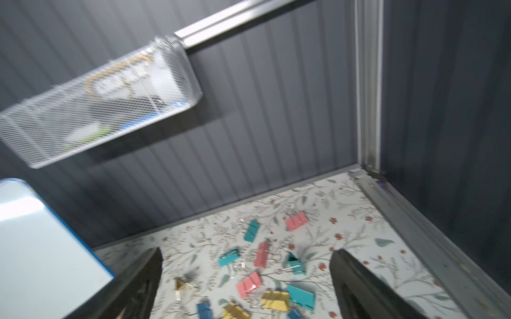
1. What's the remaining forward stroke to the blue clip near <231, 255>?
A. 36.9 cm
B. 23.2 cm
B. 23.2 cm
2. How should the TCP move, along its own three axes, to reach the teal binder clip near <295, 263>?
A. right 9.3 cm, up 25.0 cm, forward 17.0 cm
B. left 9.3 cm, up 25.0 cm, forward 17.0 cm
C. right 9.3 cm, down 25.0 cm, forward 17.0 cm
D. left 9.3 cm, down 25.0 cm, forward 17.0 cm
C. right 9.3 cm, down 25.0 cm, forward 17.0 cm
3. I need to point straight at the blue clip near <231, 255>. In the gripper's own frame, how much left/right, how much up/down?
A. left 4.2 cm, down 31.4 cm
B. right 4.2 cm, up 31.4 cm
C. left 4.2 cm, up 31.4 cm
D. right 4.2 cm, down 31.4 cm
A. left 4.2 cm, down 31.4 cm
